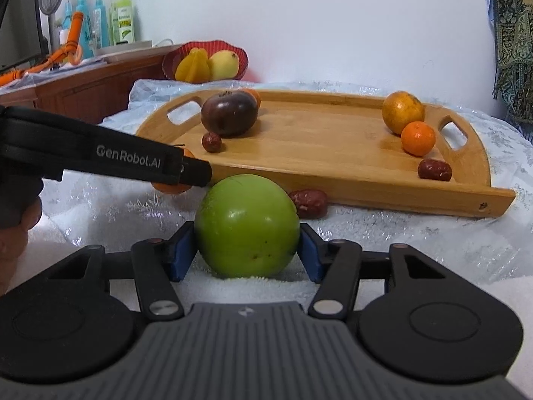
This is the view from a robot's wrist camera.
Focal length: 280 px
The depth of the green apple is 11.0 centimetres.
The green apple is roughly 4.7 centimetres across.
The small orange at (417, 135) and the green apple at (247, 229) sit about 21.2 centimetres from each other.
